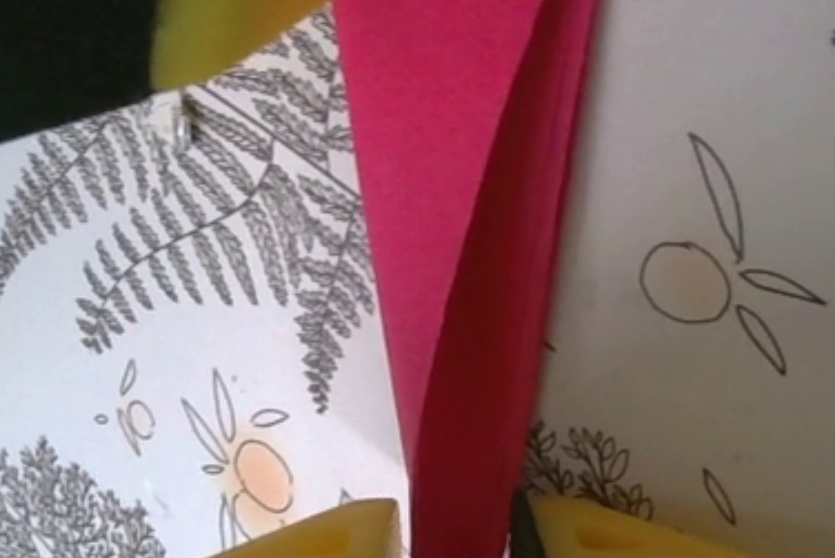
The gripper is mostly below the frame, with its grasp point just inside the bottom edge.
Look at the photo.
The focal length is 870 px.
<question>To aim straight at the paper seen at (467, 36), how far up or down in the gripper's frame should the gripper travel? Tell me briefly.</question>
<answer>About 5.1 centimeters up.</answer>
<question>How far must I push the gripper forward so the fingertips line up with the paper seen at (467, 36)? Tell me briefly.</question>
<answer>About 1.3 centimeters.</answer>
